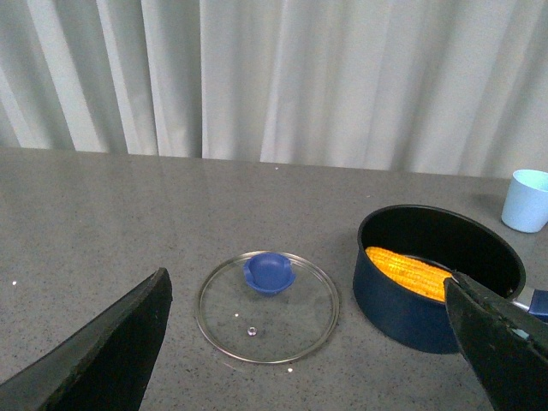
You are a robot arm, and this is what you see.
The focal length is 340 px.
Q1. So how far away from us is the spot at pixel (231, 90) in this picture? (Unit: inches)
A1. Approximately 26.2 in.

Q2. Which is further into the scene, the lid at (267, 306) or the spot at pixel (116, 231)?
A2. The spot at pixel (116, 231).

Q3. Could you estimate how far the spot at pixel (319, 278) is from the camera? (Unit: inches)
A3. Approximately 17.5 in.

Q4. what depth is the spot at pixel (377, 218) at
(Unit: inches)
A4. Approximately 16.9 in.

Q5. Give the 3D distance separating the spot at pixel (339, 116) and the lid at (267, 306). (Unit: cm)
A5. Approximately 43.2 cm.

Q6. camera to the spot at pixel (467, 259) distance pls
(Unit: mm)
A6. Approximately 427 mm.

